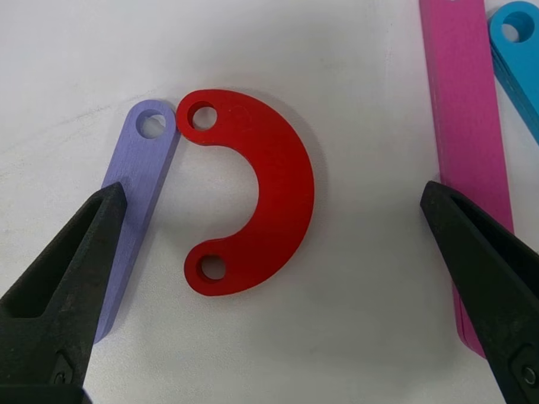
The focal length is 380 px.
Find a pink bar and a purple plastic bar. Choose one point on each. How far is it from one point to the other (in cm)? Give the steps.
Pink bar: pixel (455, 31), depth ≈ 12.5 cm
Purple plastic bar: pixel (142, 156), depth ≈ 12.9 cm
Gap across the image ≈ 11.2 cm
Depth gap = 12.9 − 12.5 = 0.4 cm
Total distance = √(gap across the image² + depth gap²) = √(11.2² + 0.4²) = 11.2 cm
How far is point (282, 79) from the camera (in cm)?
13.4
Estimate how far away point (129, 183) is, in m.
0.129
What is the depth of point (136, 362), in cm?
13.3
